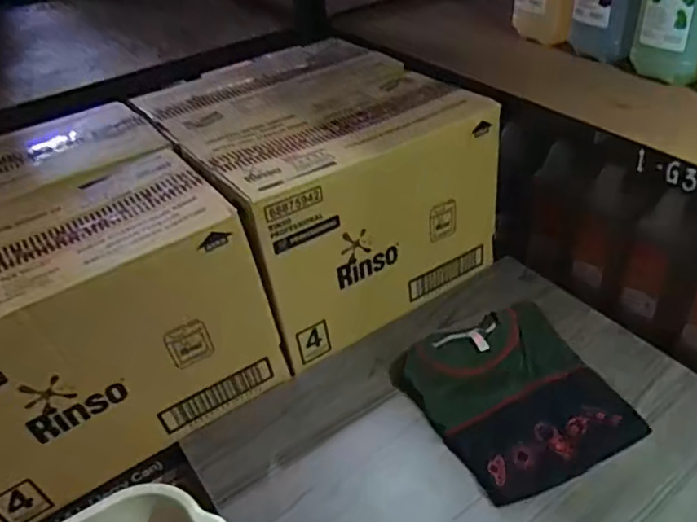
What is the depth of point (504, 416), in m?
0.751
